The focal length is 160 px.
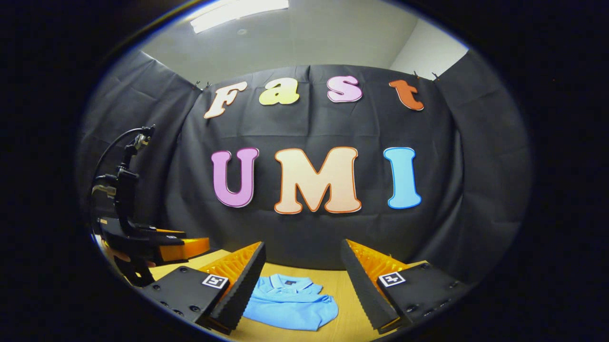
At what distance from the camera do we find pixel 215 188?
2.117ft

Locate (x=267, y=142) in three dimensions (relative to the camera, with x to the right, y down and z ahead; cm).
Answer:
(-17.2, -16.9, 67.2)

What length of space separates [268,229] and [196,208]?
0.44m

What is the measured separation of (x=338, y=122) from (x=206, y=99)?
84.4 centimetres

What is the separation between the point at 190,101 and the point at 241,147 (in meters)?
0.60

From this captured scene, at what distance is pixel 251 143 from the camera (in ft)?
2.22

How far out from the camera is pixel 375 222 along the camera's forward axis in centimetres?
54.3

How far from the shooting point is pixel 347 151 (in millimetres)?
628

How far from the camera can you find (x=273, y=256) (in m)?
0.61

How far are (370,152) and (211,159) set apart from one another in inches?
30.63

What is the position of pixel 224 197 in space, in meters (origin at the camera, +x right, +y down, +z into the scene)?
(-0.375, 0.119, 0.636)

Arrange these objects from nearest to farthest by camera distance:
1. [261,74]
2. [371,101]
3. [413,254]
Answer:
[413,254], [371,101], [261,74]

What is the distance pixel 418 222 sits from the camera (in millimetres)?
503

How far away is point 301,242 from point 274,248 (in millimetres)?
133

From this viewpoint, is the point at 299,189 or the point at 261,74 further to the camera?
the point at 261,74

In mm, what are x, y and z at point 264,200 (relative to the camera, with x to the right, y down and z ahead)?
(-175, 124, 632)

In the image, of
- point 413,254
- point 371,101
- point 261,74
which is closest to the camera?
point 413,254

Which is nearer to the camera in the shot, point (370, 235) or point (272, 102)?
point (370, 235)

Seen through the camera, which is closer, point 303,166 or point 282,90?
point 303,166

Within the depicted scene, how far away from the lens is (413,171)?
0.56 meters

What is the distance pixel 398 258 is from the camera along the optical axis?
0.49 meters

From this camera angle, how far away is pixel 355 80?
71.8 centimetres

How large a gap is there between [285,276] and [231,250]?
0.33 m
